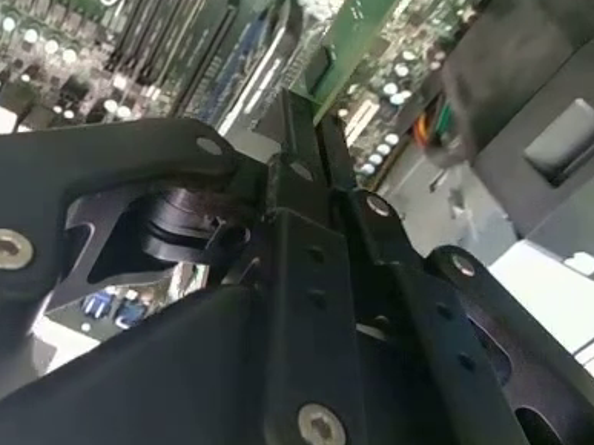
Which is nearer to us in this shot, point [234, 200] or point [470, 436]? Use a full sentence.
Of point [234, 200] and point [470, 436], nearest the camera position is point [470, 436].
How much further away from here is point [438, 62] than point [344, 372]? Roughly is fine. Use a full sentence.
Along the viewing axis, point [438, 62] lies beyond point [344, 372] by 27 cm.
From point [537, 260], how far is point [234, 200]? Roughly is fine. Use a full sentence.
The Euclidean distance from point [537, 260] to point [234, 200] measures 19 cm.
Estimate how far from the lens point [97, 89] is. Roughly is fine. Use a full sentence.
The picture puts point [97, 89] at a depth of 39 cm.
depth of point [537, 260]
Roughly is fine. Use a full sentence.
The estimated depth of point [537, 260] from the camera is 27 cm.
